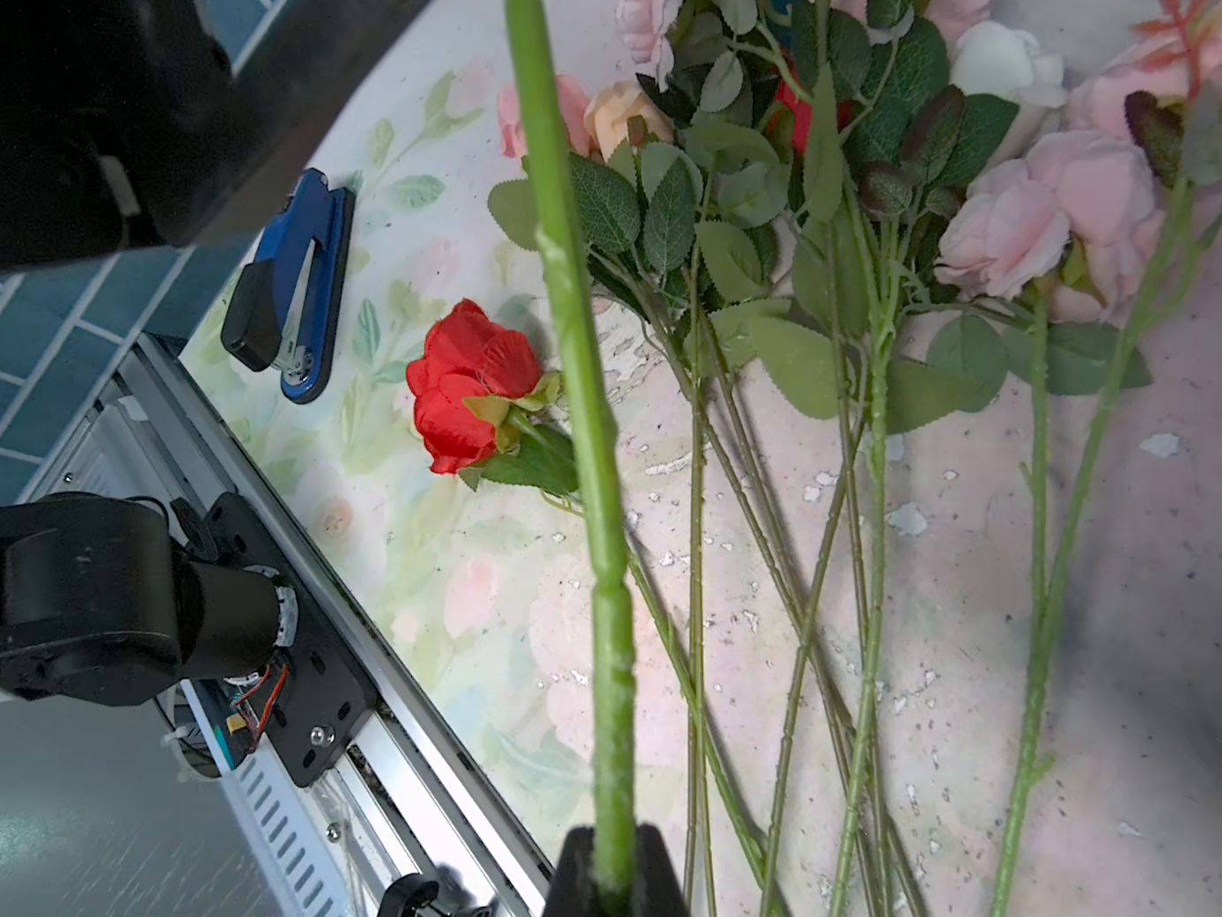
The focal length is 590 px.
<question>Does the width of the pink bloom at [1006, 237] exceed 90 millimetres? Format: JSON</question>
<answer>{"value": false}</answer>
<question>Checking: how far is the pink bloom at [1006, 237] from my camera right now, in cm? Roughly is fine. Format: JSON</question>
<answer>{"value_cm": 23}</answer>
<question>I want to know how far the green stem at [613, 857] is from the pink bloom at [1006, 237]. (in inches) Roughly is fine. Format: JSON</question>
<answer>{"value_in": 10}</answer>
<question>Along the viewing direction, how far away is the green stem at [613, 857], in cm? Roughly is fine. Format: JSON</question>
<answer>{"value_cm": 8}</answer>
